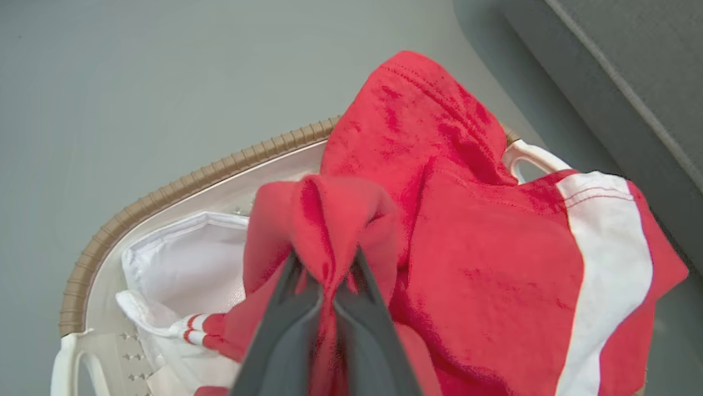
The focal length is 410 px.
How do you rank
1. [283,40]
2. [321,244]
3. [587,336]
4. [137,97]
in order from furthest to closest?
1. [283,40]
2. [137,97]
3. [587,336]
4. [321,244]

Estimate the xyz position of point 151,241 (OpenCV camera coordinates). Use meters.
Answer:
(-0.118, 0.025, 0.230)

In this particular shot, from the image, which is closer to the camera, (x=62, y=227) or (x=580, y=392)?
(x=580, y=392)

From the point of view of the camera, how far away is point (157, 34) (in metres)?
0.445

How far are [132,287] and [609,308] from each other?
259 millimetres

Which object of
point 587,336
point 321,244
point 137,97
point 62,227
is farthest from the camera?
point 137,97

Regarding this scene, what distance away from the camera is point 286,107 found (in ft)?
1.423

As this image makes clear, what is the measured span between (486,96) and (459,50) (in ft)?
0.223

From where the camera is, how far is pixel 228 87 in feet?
1.419

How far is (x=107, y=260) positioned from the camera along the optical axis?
212 millimetres

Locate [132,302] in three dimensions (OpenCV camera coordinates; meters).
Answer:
(-0.131, 0.062, 0.228)

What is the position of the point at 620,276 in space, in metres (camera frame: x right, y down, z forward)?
(0.138, 0.040, 0.216)

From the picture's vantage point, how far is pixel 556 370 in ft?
0.665

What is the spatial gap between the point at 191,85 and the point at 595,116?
15.92 inches

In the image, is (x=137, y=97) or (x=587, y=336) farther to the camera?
(x=137, y=97)

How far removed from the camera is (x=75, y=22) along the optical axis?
1.427ft

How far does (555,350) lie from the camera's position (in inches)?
8.04

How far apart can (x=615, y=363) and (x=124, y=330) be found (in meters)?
0.275

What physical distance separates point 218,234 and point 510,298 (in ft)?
0.588

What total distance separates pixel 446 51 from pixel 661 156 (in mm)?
246

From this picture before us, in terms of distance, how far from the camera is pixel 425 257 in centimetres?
21.3

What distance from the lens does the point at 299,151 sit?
0.258 metres
